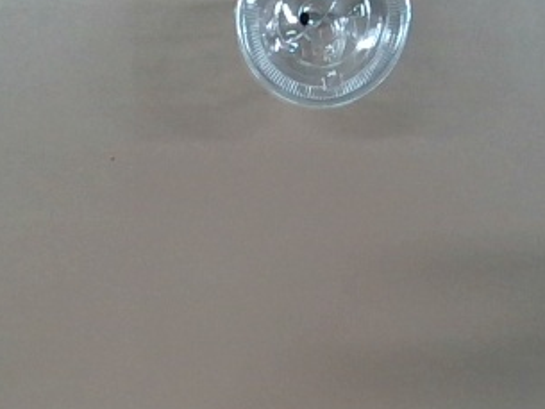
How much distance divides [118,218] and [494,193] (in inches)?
12.03

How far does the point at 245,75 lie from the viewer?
21.73 inches

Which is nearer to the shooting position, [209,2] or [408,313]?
[209,2]

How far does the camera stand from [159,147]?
0.56m

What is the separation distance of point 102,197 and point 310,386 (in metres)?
0.24

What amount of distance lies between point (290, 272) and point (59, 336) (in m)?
0.21

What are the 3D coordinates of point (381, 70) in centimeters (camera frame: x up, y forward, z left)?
(7.5, 41.3, -6.1)

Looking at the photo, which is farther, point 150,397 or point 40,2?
point 150,397

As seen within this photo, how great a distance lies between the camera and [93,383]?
59.2 centimetres

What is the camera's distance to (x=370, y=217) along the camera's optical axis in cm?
57.5

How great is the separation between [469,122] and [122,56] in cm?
27.5

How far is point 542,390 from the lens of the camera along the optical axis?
1.995ft

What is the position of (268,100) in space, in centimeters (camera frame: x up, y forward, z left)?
(8.0, 55.6, 0.4)

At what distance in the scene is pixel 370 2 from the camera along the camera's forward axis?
0.41 m

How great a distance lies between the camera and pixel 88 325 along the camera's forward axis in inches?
22.92

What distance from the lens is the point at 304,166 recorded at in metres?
0.57

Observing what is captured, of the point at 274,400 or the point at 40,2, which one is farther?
the point at 274,400

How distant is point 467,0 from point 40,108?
33.7 centimetres

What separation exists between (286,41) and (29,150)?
9.99 inches

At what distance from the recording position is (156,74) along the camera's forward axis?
21.59 inches

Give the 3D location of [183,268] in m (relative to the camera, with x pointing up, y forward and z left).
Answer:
(-0.055, 0.577, 0.075)
